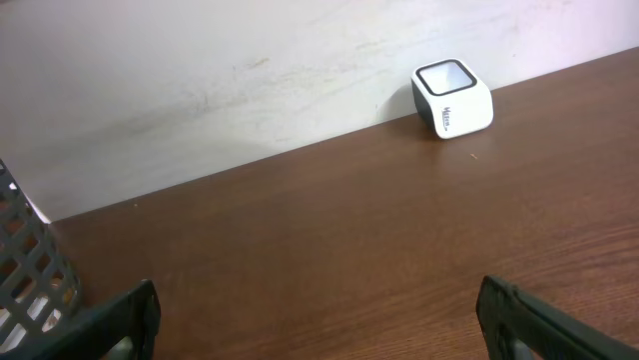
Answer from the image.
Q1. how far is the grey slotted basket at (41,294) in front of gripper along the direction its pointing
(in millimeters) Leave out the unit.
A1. 155

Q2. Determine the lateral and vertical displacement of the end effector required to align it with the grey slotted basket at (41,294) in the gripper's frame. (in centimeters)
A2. left: 26.6; down: 16.0

